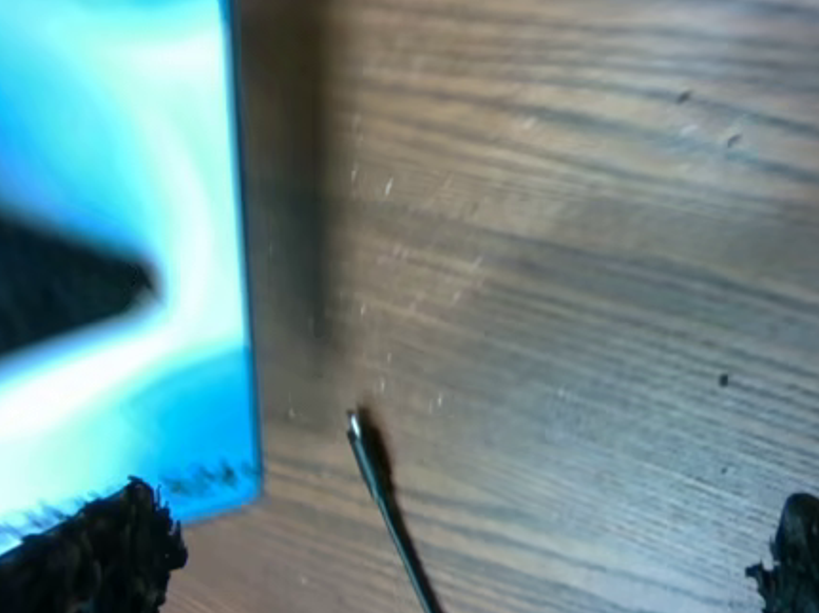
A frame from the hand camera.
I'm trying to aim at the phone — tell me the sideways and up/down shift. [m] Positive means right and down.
[-0.089, -0.057]
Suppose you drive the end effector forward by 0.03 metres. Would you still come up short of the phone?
Yes.
